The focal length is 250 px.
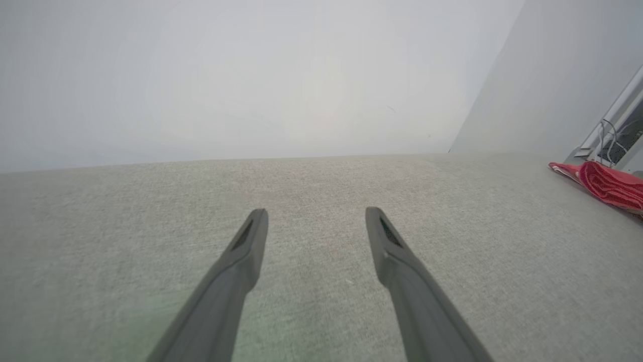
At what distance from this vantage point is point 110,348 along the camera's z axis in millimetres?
111

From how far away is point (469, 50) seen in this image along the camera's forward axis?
0.517m

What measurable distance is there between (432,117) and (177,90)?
52.8cm

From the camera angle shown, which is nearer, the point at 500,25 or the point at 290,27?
the point at 290,27

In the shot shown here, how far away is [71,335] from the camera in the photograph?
11.3 cm

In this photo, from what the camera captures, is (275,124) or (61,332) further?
(275,124)

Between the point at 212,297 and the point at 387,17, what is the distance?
0.465 m

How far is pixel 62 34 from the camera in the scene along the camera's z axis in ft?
0.844

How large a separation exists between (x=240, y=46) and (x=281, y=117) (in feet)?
0.414

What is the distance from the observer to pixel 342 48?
401 millimetres

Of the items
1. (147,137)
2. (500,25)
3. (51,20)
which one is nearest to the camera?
(51,20)

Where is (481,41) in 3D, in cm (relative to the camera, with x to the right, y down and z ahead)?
(35.1, -28.4, 51.8)

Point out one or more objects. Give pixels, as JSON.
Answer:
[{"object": "low red ridge", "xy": [608, 183]}]

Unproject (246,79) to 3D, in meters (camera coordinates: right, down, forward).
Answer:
(-0.109, -0.141, 0.369)

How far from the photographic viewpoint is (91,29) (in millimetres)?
266

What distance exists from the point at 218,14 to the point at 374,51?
0.836 feet

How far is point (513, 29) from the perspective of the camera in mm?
542

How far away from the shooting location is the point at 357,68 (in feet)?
1.420
